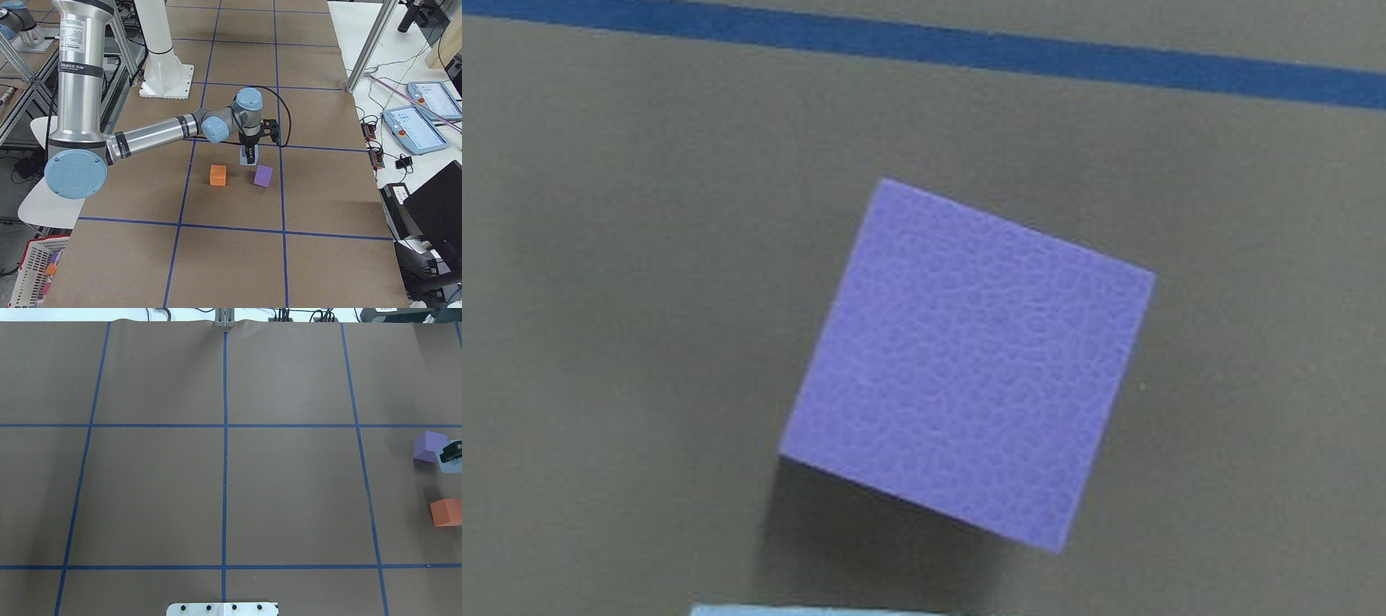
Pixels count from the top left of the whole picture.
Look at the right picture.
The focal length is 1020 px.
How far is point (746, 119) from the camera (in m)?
0.279
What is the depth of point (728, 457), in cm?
27.4
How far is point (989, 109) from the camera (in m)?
0.278
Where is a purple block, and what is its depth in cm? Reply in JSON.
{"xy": [972, 364], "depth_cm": 21.2}
